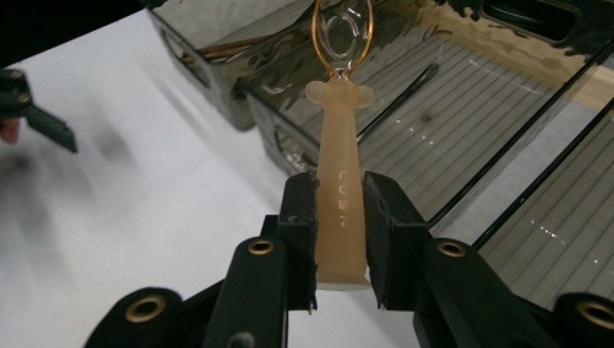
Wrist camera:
depth of the point at (91, 108) (millimetres): 336
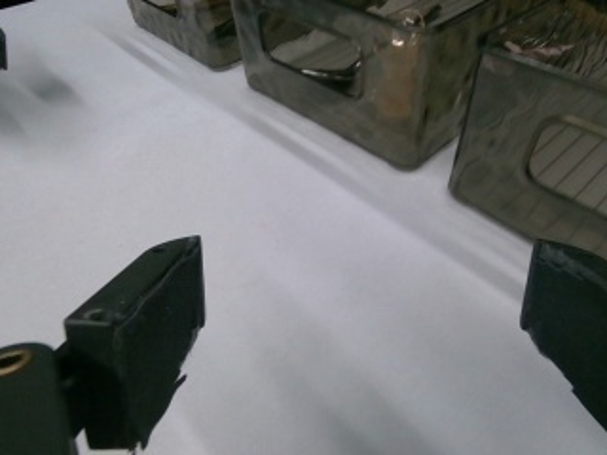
depth of the point at (300, 236) (millimetres): 198
